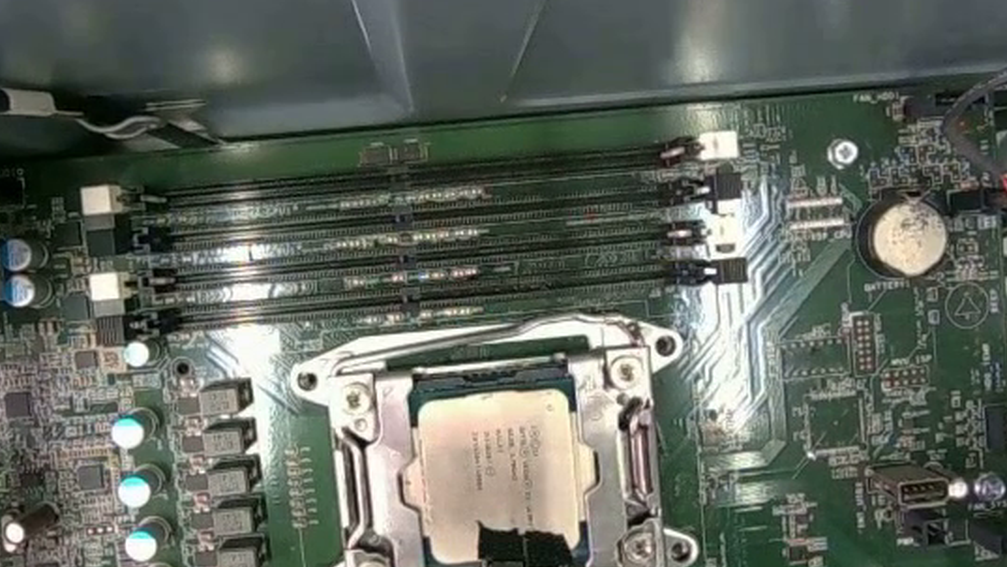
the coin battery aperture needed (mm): 24
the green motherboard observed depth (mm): 202
